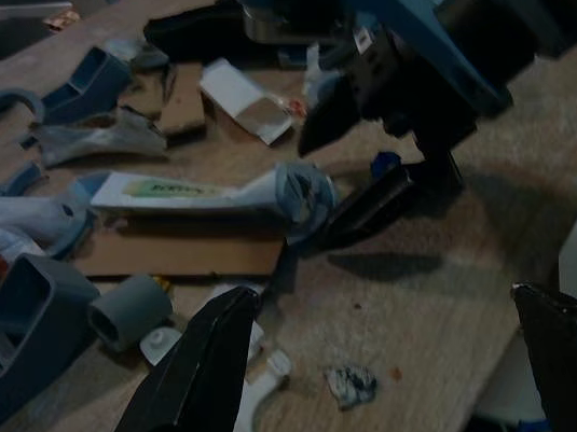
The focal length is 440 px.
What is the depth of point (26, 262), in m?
0.232
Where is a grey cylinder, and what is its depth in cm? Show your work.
Location: (132, 309)
Edges: (98, 334), (160, 286)
Apparent size = √((160 − 98)² + (334 − 286)²) = 78 px
Real size ≈ 3.9 cm
Depth = focal length × real size / apparent size = 440 × 3.9 / 78 = 22.0 cm
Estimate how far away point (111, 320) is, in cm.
20.6
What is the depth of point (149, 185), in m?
0.273
